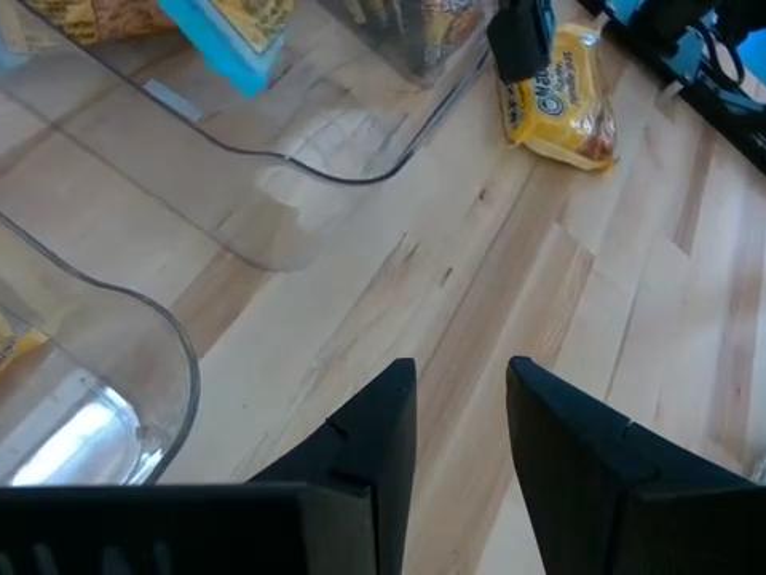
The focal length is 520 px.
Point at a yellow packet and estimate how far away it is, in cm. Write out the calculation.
Location: (556, 106)
Edge pixels: (503, 110), (603, 93)
Size in the image = sqrt((603 - 503)**2 + (110 - 93)**2) = 101 px
True size ~ 8.3 cm
Depth = focal length * true size / size in the image = 520 * 8.3 / 101 = 42.7 cm
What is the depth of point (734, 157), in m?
0.583
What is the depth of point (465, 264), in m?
0.342
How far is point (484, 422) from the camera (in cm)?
30.1
